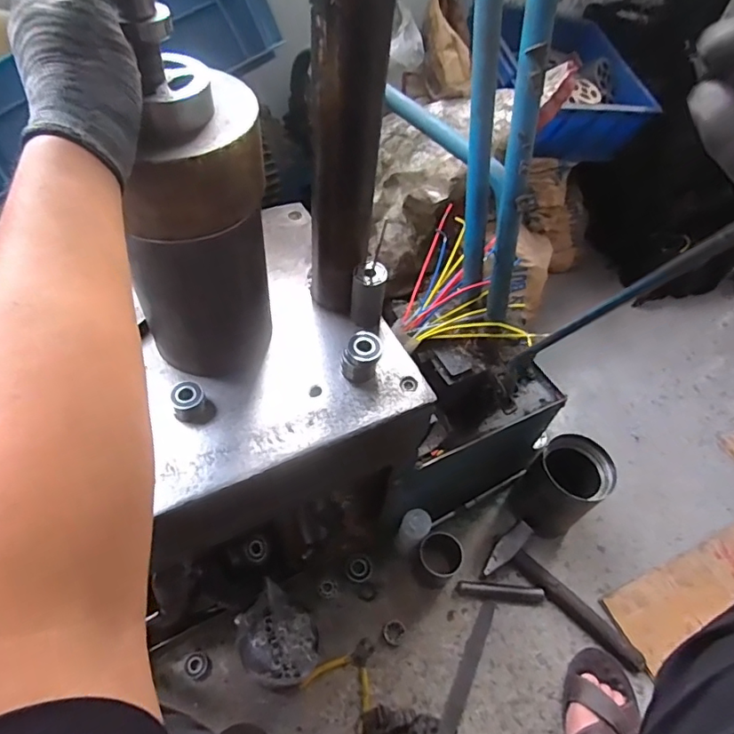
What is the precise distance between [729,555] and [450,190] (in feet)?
2.669

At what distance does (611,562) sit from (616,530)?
66 mm

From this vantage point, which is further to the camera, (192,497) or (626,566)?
(626,566)

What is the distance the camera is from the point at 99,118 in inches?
11.57

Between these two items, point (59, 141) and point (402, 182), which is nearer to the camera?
point (59, 141)

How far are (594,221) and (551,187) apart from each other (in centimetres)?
28.2

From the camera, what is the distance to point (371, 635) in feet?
2.646

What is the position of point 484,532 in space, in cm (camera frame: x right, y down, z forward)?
(20.7, 29.4, 90.2)

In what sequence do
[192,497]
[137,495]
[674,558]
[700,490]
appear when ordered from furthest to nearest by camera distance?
[700,490], [674,558], [192,497], [137,495]

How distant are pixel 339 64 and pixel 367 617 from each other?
0.767 m

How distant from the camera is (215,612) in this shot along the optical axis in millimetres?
773

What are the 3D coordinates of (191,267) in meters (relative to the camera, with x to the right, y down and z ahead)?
(-0.152, -0.086, 0.438)

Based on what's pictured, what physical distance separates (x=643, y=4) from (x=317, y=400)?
138.8cm

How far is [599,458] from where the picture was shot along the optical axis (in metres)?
0.854

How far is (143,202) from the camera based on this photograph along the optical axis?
0.375 meters

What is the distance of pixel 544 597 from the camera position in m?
0.853

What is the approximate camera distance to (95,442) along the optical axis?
0.661 ft

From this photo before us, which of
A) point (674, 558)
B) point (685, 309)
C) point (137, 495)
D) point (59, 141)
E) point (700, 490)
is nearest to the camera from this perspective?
point (137, 495)

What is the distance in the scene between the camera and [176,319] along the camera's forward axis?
1.579ft

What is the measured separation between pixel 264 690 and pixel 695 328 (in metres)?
1.270

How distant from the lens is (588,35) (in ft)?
3.815

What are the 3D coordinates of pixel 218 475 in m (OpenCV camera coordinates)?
(-0.143, 0.104, 0.482)
